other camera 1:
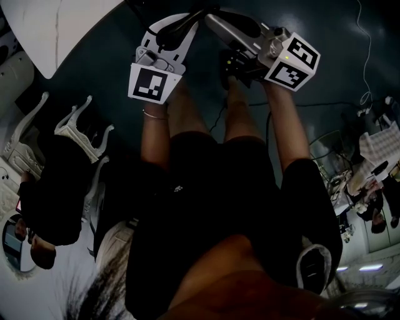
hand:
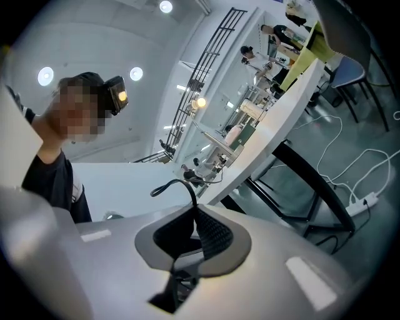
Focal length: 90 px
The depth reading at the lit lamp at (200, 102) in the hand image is 0.52 m.
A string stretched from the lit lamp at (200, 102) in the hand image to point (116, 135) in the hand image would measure 6.00 m.
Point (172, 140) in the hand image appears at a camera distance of 5.00 m.
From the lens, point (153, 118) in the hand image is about 4.80 m away.
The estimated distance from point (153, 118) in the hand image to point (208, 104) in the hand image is 3.32 m.
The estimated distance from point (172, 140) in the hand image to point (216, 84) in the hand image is 3.45 m.
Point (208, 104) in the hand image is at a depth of 3.02 m.
